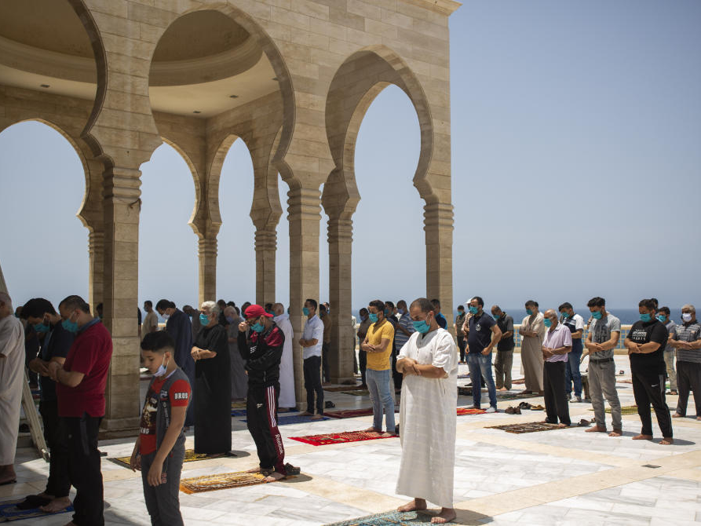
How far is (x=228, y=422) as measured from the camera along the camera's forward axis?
7859mm

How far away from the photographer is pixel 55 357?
18.7 feet

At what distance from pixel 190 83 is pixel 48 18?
3.38 meters

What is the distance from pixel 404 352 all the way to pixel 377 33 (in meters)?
8.19

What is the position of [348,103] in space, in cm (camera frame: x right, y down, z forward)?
(-5, -358, 1562)

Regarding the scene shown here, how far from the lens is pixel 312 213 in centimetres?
1168

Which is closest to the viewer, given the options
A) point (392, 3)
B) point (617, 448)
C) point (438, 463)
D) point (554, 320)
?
point (438, 463)

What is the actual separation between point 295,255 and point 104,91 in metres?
4.00

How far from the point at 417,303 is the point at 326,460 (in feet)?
8.95

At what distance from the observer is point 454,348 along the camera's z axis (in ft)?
18.0

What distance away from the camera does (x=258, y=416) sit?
6.73 meters

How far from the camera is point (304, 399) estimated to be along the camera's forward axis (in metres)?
11.3

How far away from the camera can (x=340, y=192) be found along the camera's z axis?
15.4m

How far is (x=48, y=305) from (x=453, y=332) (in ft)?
27.1

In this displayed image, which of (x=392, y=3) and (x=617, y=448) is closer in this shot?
(x=617, y=448)

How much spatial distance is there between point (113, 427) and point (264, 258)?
9.07 m

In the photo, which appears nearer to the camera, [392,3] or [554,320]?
[554,320]

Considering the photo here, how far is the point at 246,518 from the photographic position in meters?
5.44

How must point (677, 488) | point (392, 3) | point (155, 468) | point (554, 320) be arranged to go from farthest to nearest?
point (392, 3) → point (554, 320) → point (677, 488) → point (155, 468)

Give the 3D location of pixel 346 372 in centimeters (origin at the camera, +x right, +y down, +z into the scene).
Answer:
(-8, 237, 1505)

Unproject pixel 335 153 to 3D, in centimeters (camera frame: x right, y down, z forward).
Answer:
(-34, -247, 1570)

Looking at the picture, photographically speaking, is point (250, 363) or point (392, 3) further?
point (392, 3)

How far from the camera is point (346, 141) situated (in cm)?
1551
